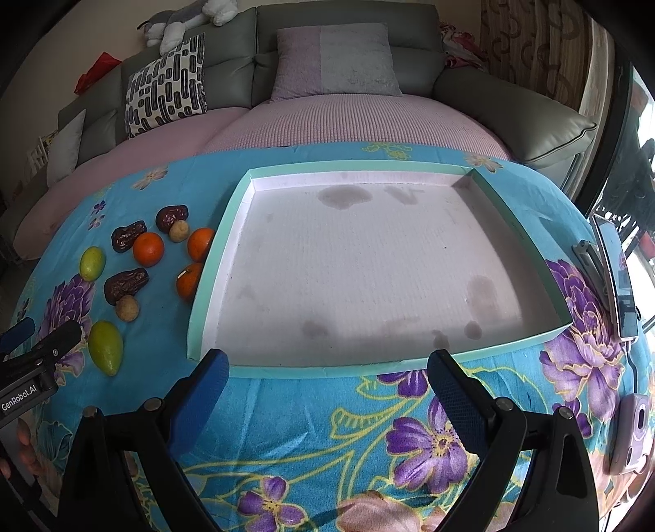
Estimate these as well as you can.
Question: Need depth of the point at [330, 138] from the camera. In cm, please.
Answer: 40.3cm

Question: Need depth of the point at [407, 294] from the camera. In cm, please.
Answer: 18.6cm

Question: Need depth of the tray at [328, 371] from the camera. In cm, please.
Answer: 13.4cm

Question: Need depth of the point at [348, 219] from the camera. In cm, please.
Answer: 24.1cm

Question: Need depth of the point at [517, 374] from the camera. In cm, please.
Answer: 13.8cm

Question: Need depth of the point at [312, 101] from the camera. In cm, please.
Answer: 54.5cm

